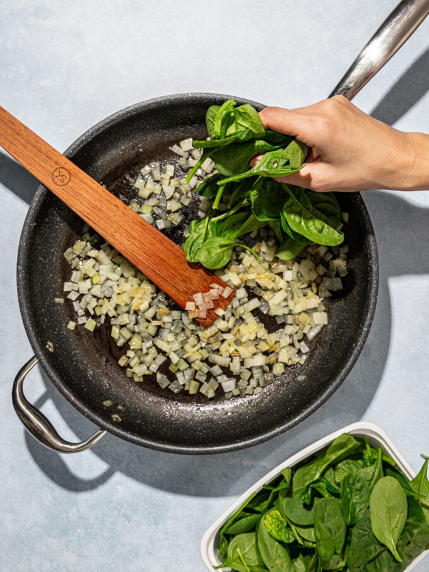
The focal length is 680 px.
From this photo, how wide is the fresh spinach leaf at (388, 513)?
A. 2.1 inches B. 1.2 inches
B
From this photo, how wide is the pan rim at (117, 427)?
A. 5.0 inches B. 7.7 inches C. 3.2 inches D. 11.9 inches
D
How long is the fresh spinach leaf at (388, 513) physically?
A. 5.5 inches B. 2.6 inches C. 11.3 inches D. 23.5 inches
B
